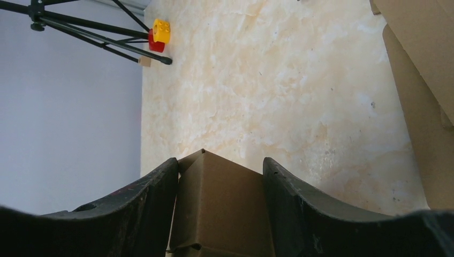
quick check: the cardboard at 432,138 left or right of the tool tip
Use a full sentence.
In the photo, the cardboard at 432,138 is found to the right of the gripper.
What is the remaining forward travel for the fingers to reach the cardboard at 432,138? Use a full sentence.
Counting only the direction the gripper points, the cardboard at 432,138 is ahead of the jaw tips by 0.9 in.
